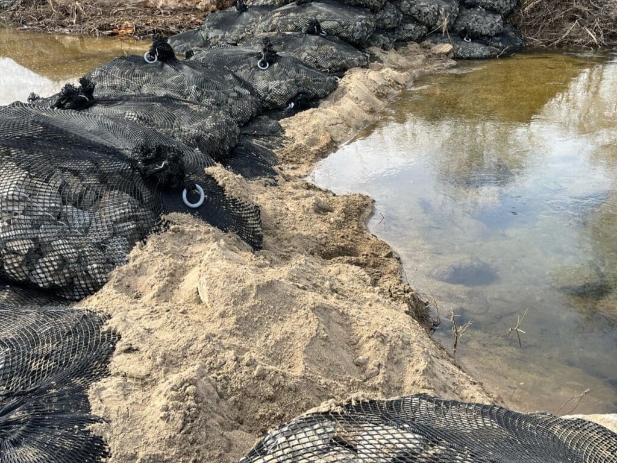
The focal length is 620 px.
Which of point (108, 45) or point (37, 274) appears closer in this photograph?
point (37, 274)

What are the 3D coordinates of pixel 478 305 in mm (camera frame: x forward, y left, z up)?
(3347, -919, -403)

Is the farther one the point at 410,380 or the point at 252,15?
the point at 252,15

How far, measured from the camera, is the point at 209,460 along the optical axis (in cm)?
175

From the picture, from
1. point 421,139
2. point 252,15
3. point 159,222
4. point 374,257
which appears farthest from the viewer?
point 252,15

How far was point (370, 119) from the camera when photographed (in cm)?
631

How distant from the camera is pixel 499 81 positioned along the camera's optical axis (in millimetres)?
7444

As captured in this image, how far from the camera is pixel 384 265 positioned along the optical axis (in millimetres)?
3670

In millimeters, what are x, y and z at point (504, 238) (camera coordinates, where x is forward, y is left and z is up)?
(3920, -1241, -45)

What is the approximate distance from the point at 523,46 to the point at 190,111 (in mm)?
6422

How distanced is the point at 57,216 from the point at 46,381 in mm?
976

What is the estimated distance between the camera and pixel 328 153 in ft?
18.1

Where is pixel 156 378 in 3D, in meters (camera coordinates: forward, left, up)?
(1.97, 0.48, -0.46)

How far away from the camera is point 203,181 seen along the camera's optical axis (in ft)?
10.9

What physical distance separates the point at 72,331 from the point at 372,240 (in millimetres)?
2187

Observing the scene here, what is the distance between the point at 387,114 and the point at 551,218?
2.73 metres

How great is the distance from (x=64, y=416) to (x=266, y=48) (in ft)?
16.1

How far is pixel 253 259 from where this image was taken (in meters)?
2.95

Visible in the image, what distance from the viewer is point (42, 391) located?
1.85m

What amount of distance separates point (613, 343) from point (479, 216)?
4.58 feet

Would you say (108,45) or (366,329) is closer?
(366,329)

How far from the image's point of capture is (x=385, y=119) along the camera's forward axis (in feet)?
20.7

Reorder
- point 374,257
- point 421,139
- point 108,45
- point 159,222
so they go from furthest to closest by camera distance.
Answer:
point 108,45, point 421,139, point 374,257, point 159,222
